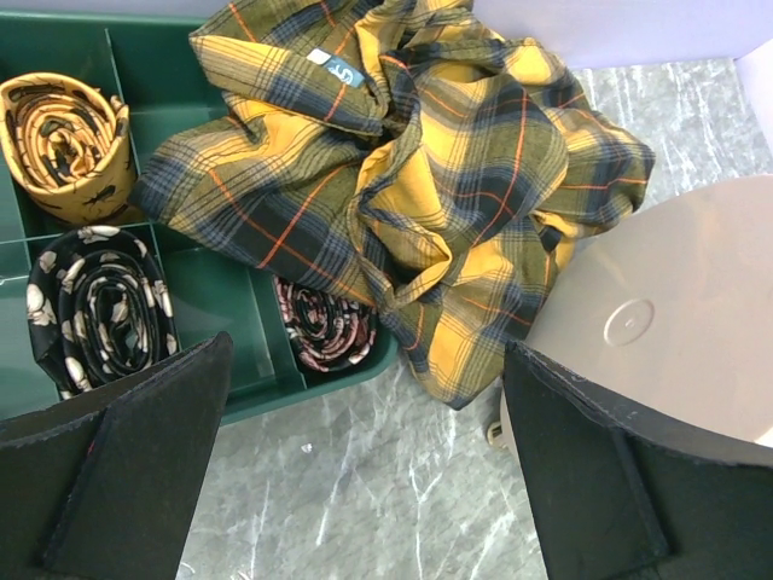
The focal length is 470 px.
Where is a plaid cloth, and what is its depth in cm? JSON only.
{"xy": [428, 192], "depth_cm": 27.1}
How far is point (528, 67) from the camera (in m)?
0.440
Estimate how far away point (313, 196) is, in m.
0.269
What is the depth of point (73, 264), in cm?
25.0
